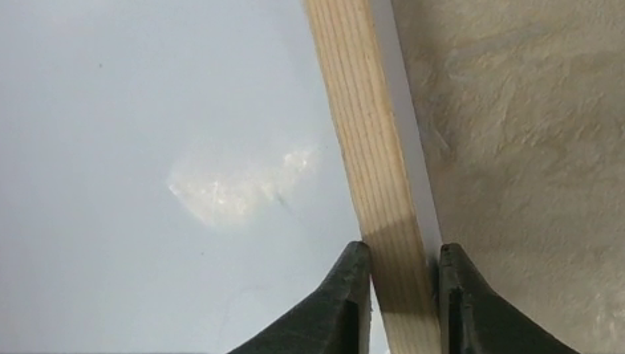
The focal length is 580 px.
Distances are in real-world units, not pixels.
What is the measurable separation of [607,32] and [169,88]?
4.71 inches

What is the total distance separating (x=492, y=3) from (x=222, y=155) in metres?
0.087

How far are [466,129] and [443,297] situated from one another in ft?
0.152

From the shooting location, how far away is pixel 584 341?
148 mm

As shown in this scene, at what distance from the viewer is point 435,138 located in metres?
0.150

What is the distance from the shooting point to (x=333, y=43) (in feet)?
0.436

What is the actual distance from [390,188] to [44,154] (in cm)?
11.8

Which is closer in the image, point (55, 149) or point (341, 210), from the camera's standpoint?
point (341, 210)

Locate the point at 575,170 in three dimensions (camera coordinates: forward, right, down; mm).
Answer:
(138, 67, -2)

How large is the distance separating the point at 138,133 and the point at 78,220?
0.128ft

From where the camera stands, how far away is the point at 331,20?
0.132m

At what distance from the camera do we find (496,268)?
15.2 centimetres

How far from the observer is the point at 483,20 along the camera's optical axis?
139mm

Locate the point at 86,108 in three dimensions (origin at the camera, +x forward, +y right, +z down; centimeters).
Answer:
(18.7, -6.6, -2.0)

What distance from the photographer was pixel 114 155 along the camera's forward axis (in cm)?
18.7

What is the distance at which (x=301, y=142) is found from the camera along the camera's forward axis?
164 millimetres

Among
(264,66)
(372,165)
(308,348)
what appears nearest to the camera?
(308,348)

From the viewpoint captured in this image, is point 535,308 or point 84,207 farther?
point 84,207

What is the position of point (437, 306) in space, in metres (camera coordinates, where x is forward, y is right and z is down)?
(0.139, 0.031, 0.032)

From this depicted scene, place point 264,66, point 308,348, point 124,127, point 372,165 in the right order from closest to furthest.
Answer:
point 308,348 → point 372,165 → point 264,66 → point 124,127

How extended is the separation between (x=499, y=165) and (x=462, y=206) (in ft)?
0.050

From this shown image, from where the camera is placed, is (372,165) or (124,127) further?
(124,127)

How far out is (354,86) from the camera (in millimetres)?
133
